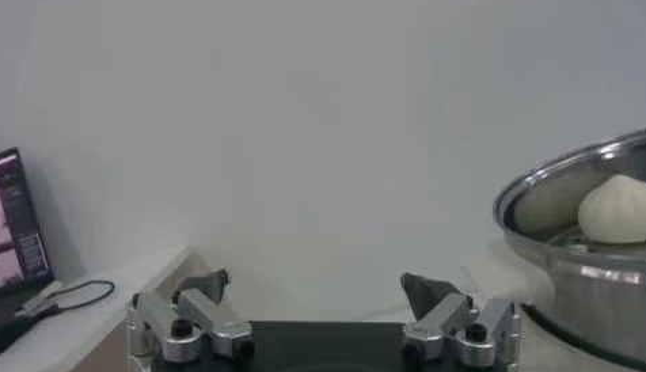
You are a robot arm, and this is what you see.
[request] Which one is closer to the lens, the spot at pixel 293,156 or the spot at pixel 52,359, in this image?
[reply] That's the spot at pixel 52,359.
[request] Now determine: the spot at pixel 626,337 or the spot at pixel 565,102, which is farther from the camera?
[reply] I think the spot at pixel 565,102.
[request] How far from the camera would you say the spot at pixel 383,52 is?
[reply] That's 66.9 cm.
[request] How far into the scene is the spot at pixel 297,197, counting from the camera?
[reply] 72.5 cm or so.
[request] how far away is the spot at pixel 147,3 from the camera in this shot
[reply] It's roughly 69.3 cm from the lens.
